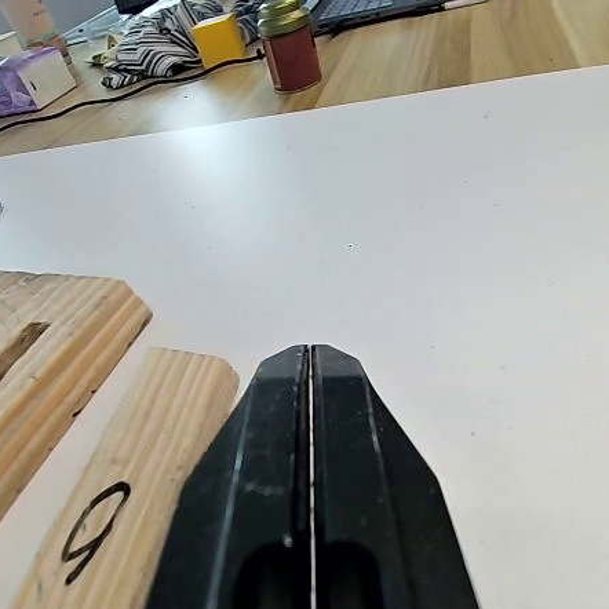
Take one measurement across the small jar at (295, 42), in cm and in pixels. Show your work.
Physical span: about 4.9 cm
Opposite edges: (265, 49), (313, 39)
Apparent span = sqrt((313 - 265)^2 + (49 - 39)^2) = 49 px
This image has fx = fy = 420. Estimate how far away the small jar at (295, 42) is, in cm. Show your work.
Depth = focal length * physical span / apparent span = 420 * 4.9 / 49 = 42.0 cm
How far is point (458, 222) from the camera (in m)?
0.213
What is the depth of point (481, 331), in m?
0.166
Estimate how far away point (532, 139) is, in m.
0.246
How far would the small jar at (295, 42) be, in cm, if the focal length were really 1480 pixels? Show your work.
Depth = focal length * physical span / apparent span = 1480 * 4.9 / 49 = 148.0 cm
